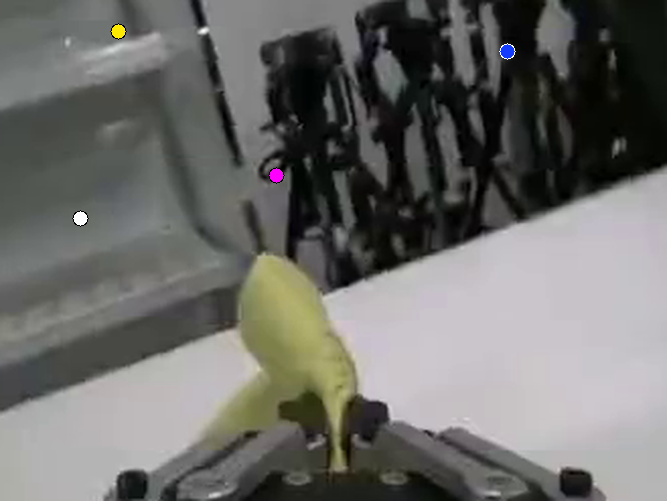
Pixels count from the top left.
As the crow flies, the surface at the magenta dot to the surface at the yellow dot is 0.44 m.
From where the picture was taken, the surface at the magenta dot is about 1.39 m away.
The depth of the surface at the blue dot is 1.49 m.
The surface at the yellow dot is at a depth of 1.34 m.
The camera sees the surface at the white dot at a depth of 1.33 m.
